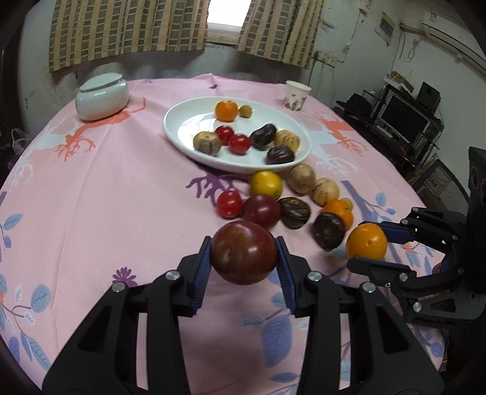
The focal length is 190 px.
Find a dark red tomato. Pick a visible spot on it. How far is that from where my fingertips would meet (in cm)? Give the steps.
Where the fingertips would meet: at (242, 241), depth ≈ 13.1 cm
Dark red tomato: at (243, 255), depth ≈ 9.2 cm
Forward = object depth - fingertip depth = 9.2 - 13.1 = -3.9 cm
Right of the fingertips ≈ 0.1 cm
Down from the fingertips ≈ -0.2 cm
Straight-line distance = √(forward² + right² + down²) = √((-3.9)² + 0.1² + (-0.2)²) = 3.9 cm
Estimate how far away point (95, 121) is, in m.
0.287
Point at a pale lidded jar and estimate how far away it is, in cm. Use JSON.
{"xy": [102, 96], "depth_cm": 26.3}
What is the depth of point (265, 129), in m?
0.282
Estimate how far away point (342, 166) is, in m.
0.335
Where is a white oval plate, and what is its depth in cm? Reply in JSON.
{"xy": [188, 121], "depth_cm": 31.6}
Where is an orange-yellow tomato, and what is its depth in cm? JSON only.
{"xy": [367, 245], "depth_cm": 11.6}
